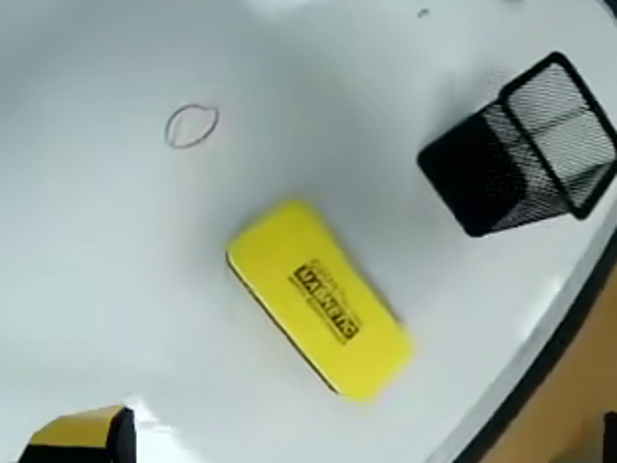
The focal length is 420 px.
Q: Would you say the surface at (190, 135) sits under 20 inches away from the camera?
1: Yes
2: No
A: 1: Yes
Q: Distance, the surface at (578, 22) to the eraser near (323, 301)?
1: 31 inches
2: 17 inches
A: 2: 17 inches
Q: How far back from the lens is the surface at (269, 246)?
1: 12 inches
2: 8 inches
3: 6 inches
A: 2: 8 inches
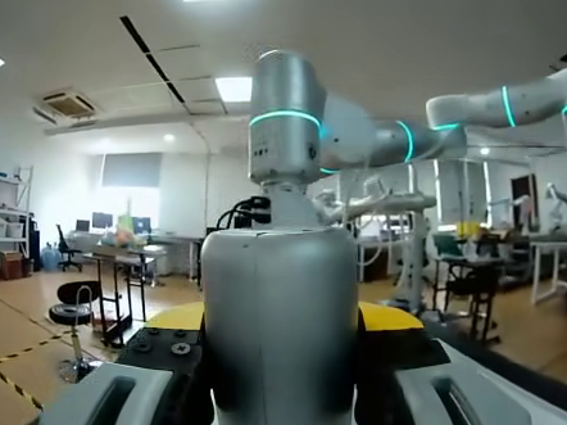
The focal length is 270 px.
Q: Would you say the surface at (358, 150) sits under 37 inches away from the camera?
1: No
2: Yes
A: 2: Yes
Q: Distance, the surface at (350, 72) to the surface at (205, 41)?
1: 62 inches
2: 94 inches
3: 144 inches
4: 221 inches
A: 1: 62 inches
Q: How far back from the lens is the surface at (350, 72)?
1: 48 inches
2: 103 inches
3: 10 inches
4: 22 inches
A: 2: 103 inches
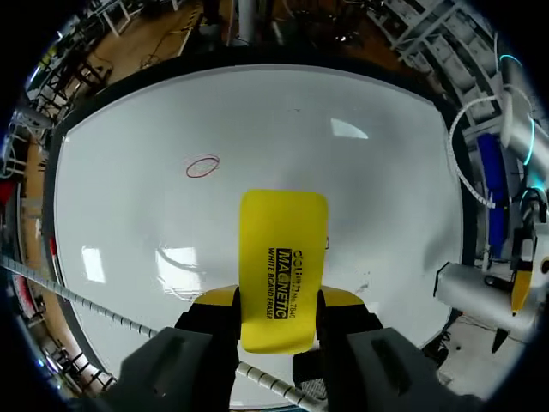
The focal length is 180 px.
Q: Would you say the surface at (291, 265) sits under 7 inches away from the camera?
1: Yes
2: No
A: 1: Yes
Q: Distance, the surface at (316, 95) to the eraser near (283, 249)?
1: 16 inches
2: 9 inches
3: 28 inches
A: 2: 9 inches
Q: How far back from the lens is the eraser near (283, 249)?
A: 4 inches.
